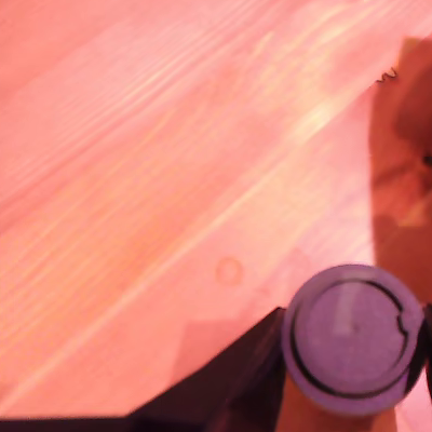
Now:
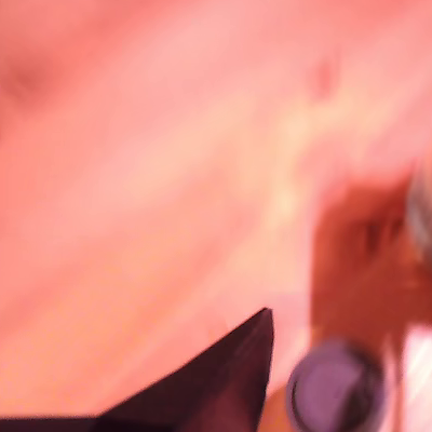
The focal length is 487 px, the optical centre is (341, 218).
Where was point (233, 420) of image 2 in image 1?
on the gripper
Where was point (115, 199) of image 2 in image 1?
[95, 93]
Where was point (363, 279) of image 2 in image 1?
[422, 207]
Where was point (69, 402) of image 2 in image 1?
[34, 353]
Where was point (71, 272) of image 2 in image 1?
[39, 186]
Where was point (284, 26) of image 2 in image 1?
out of view
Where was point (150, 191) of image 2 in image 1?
[142, 85]
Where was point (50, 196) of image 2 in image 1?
[12, 87]
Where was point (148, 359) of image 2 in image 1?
[138, 301]
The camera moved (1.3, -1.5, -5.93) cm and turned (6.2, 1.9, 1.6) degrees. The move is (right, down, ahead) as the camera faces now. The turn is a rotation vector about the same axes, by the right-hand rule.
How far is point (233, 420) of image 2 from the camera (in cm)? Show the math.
In image 1: it moves with the camera, so can't triangulate
Estimated depth ≈ 10.0 cm
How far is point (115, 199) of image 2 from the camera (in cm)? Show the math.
In image 1: (95, 93)
Lens distortion: small
Corrected for the turn = (95, 93) rotated by (-6.2, -1.9, -1.6) degrees = (77, 153)
Disparity in y = 153 − 199 = -46 px
Pixels from centre = 153 − 218 = -65 px
Depth = (focal length × move down − pixels from centre × move ahead) ÷ disparity = (487 × (-1.5) − (-65) × (-5.93)) ÷ (-46) = (-730.5 − 385.45) ÷ (-46) = -1115.95 ÷ (-46) = 24.3 cm
